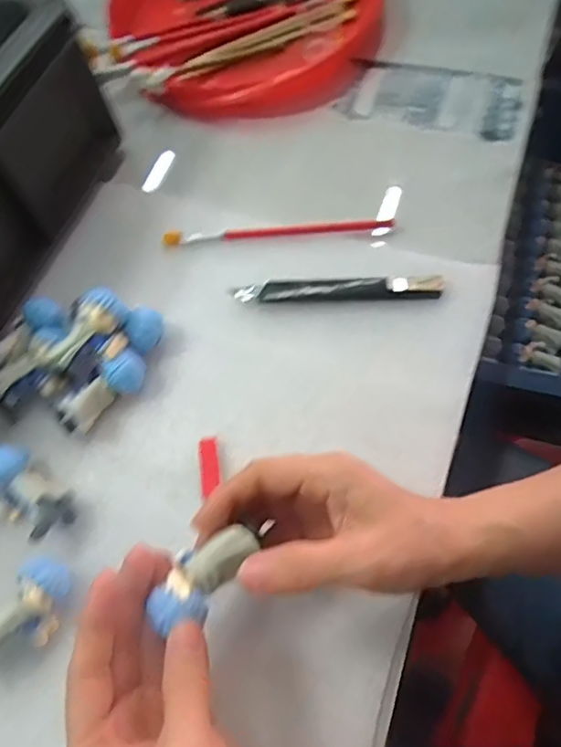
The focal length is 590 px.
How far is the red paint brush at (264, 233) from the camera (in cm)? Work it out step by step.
Opposite edges: (162, 238), (395, 221)
Real span across the view ≈ 17.0 cm
Span in pixels = √((395 - 162)² + (238 - 221)²) = 234 px
Depth = focal length × real span / span in pixels = 590 × 17.0 / 234 = 42.9 cm
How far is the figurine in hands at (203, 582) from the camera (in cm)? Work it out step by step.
Opposite edges: (242, 524), (156, 634)
Real span across the view ≈ 6.6 cm
Span in pixels = √((242 - 156)² + (634 - 524)²) = 140 px
Depth = focal length × real span / span in pixels = 590 × 6.6 / 140 = 27.8 cm
